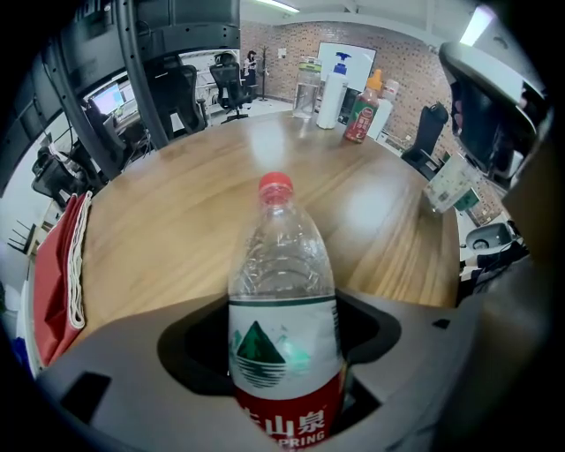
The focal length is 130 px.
- the surface at (232, 246) camera distance: 13.3 centimetres.
- far object the surface at (192, 160) vs the surface at (392, 166): The surface at (392, 166).
- camera depth of the surface at (359, 207): 17.7 centimetres.
- distance camera to the surface at (401, 221): 17.2 centimetres.
- viewer distance to the surface at (196, 190): 17.1 centimetres.
- the surface at (196, 190) to the surface at (359, 207) dist: 23.6 centimetres.
- camera depth of the surface at (327, 207): 17.1 centimetres.
